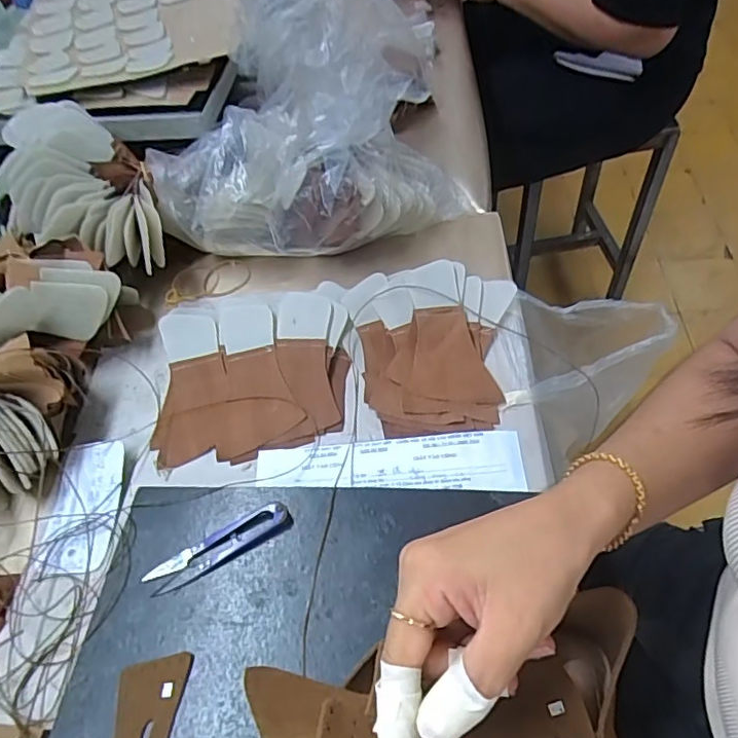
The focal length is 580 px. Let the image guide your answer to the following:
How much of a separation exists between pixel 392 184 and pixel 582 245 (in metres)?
1.046

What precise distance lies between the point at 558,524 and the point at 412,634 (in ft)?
0.253

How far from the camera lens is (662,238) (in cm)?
158.3

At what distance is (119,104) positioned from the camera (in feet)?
1.956

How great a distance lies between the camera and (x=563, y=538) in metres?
0.236

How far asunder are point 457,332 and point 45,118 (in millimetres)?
427

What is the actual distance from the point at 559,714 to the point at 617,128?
0.982m

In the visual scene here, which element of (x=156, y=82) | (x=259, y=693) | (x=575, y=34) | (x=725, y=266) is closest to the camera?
(x=259, y=693)

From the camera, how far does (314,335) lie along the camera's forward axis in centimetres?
51.6

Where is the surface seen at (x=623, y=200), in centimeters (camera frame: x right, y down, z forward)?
(78.2, -51.0, 175.7)

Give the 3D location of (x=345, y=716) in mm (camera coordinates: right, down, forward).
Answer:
(-10, 148, 236)

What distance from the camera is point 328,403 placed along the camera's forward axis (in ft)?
1.604

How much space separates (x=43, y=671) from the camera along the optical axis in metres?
0.383

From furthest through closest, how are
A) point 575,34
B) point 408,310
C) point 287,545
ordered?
point 575,34 > point 408,310 > point 287,545

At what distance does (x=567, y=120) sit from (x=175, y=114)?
25.14 inches

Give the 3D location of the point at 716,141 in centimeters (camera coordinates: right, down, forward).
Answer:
(110.5, -71.7, 181.1)

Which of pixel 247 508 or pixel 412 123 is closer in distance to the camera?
pixel 247 508

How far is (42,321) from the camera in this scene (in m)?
0.517

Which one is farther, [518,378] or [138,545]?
[518,378]

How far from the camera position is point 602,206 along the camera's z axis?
175.1 cm

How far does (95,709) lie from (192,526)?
0.397ft

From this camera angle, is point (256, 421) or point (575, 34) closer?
point (256, 421)

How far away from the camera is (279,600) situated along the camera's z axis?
37.5 centimetres
